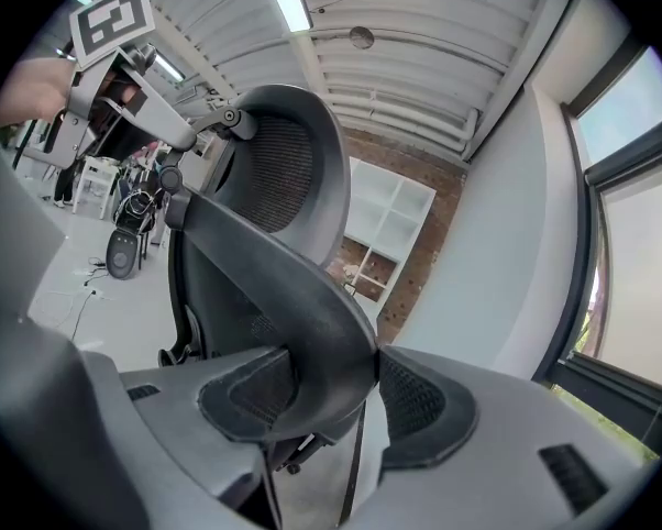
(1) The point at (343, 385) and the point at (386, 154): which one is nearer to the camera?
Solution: The nearer to the camera, of the point at (343, 385) and the point at (386, 154), is the point at (343, 385).
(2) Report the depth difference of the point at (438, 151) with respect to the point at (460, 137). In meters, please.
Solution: Subtracting the depth of the point at (460, 137) from that of the point at (438, 151) gives 0.36 m.
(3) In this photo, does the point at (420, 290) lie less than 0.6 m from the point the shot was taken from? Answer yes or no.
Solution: No.
